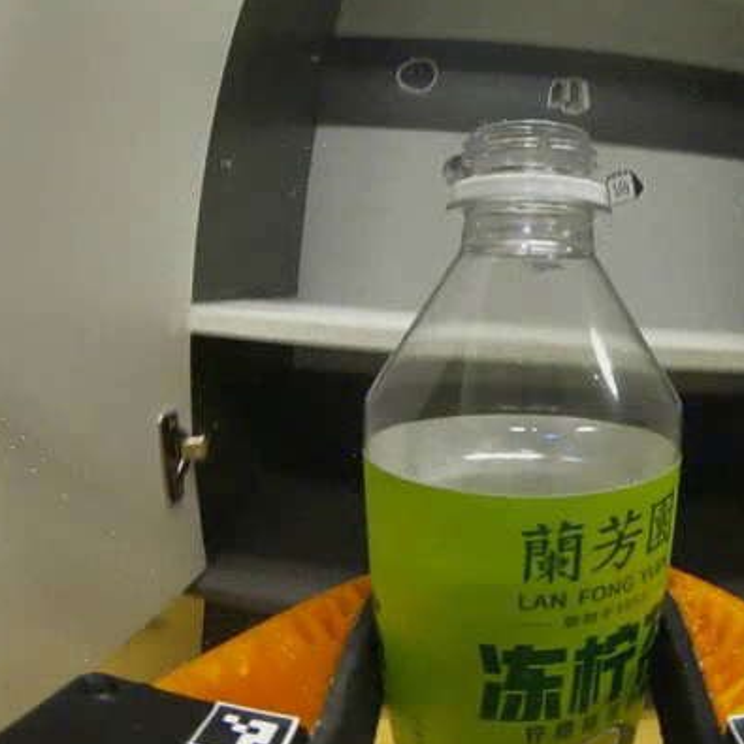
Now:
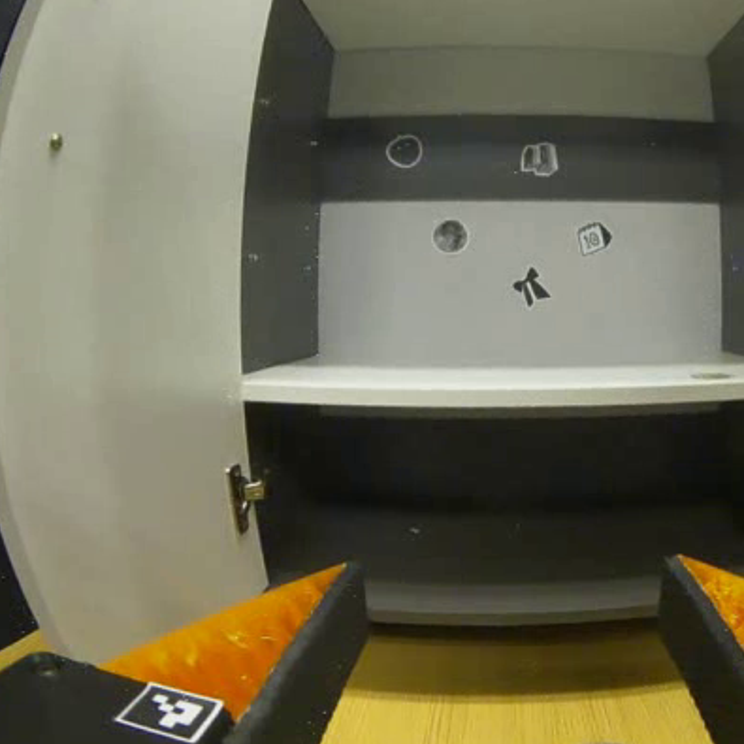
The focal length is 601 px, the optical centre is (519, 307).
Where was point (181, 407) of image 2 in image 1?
[107, 332]
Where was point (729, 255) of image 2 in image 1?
out of view
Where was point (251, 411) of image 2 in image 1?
[200, 347]
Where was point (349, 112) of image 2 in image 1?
[359, 31]
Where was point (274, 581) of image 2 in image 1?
[223, 565]
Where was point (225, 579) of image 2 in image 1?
[153, 557]
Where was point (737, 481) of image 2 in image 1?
out of view
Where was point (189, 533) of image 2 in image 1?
[110, 497]
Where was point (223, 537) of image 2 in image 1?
[151, 504]
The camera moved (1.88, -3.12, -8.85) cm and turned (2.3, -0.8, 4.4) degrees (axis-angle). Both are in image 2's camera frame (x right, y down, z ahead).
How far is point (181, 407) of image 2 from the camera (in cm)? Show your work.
Same point in image 1: (107, 332)
Lens distortion: too large to triangulate
Depth ≈ 31.4 cm
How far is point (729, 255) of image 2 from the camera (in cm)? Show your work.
Same point in image 1: out of view, so can't triangulate
Depth ≈ 66.8 cm
